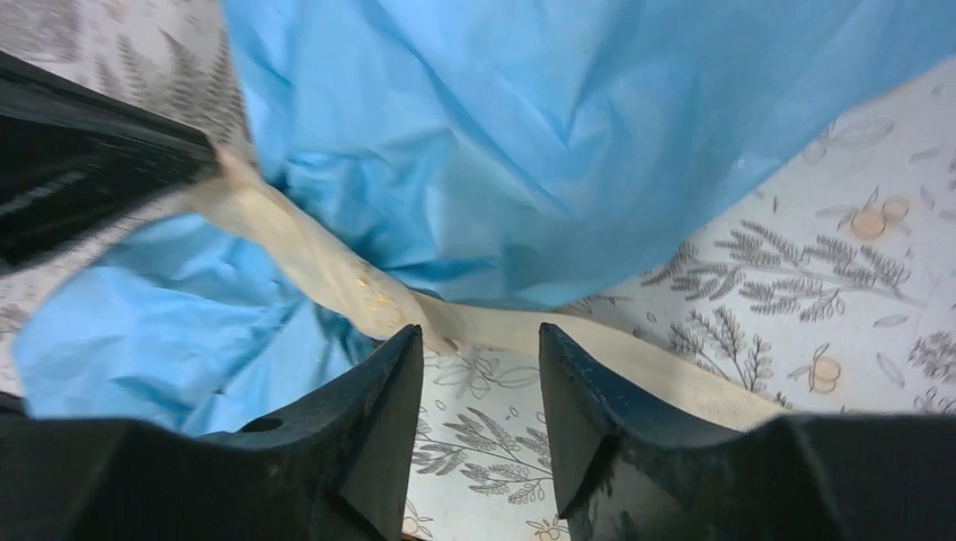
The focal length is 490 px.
**Question:** Which side of the photo is the cream ribbon seen at (240,203) not on, left or right?
**Answer:** right

**Question:** Would turning the camera right swing it away from or toward the cream ribbon seen at (240,203)?
**Answer:** away from

